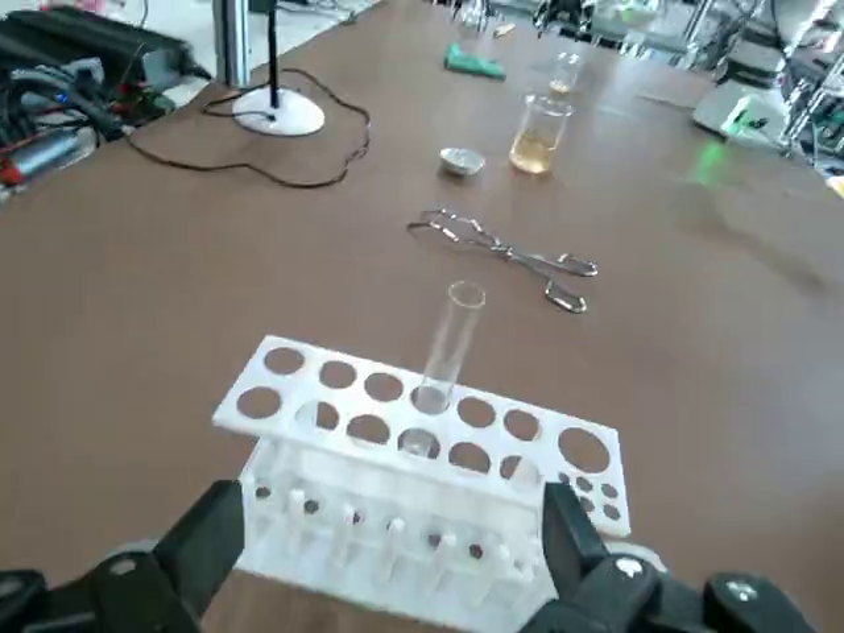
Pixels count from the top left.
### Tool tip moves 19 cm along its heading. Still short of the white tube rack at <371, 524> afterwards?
nope

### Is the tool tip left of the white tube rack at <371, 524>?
nope

